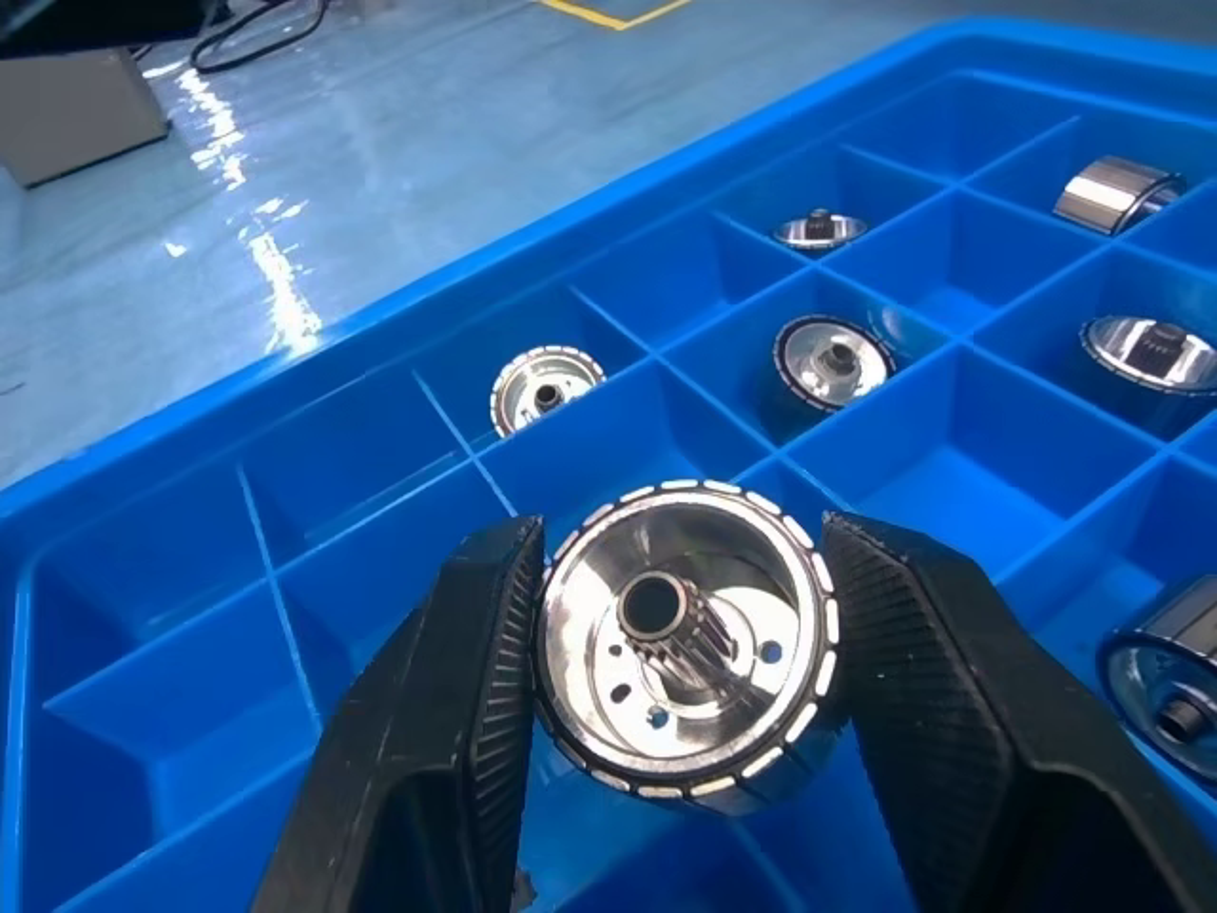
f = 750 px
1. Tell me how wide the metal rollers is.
Approximately 35mm.
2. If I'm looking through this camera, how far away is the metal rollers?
Approximately 86mm.
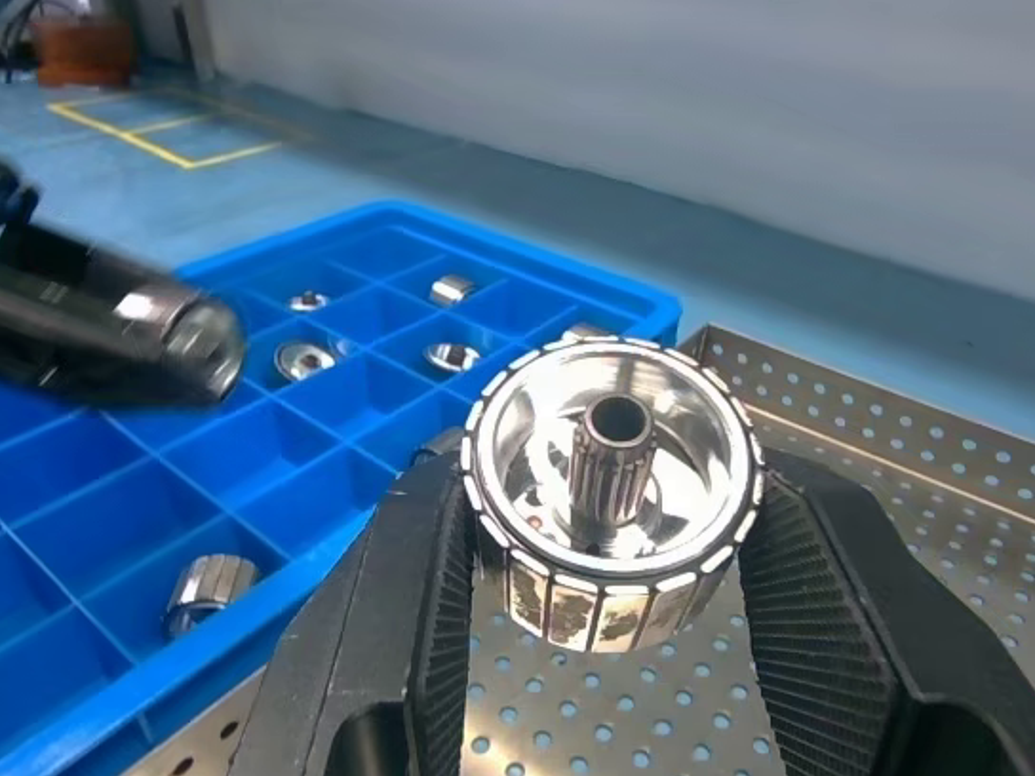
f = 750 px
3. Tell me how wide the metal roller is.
Approximately 32mm.
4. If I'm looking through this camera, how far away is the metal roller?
Approximately 83mm.
